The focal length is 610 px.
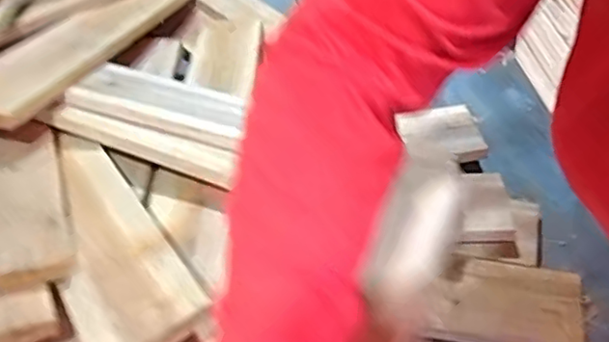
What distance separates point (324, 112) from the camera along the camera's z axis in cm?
29.4

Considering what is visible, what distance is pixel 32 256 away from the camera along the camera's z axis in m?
0.47

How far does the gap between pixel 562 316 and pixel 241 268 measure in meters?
0.34

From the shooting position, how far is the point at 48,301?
0.46 meters

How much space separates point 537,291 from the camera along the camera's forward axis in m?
0.52

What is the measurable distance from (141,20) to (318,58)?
1.736 feet

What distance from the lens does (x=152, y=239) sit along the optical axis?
49.4 centimetres

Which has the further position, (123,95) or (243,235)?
(123,95)

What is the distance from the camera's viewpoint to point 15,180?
548 millimetres

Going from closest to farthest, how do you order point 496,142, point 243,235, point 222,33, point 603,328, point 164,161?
point 243,235
point 603,328
point 164,161
point 496,142
point 222,33

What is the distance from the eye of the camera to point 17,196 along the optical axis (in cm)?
53.1

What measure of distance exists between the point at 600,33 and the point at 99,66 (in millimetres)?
552

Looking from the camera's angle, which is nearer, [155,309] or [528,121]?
[155,309]

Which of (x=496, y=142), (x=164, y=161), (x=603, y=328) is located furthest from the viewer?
(x=496, y=142)

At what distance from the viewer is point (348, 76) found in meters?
0.29

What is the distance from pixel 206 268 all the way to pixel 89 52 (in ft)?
0.97

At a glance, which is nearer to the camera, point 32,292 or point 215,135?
point 32,292

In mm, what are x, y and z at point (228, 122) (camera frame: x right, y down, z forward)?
(-72, -47, 600)

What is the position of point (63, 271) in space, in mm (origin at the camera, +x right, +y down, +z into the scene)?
(-171, 71, 466)

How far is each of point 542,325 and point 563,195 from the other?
0.568 feet

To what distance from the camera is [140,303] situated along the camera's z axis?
0.44 metres

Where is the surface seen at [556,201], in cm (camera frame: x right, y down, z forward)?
(26.2, 3.3, 61.6)

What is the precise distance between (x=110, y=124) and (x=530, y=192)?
1.404ft
